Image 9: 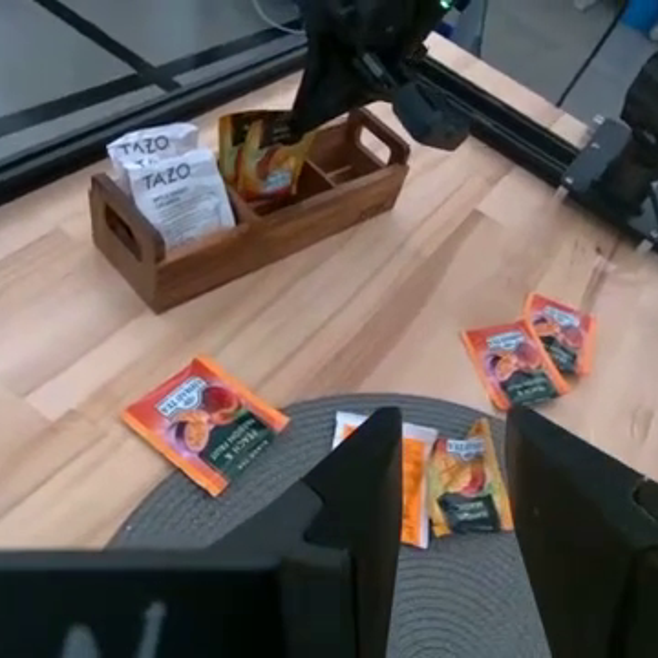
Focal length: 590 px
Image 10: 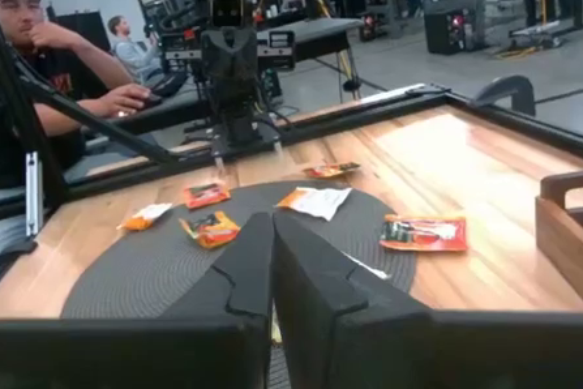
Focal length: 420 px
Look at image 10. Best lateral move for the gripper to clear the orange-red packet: left.
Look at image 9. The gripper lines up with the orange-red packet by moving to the left.
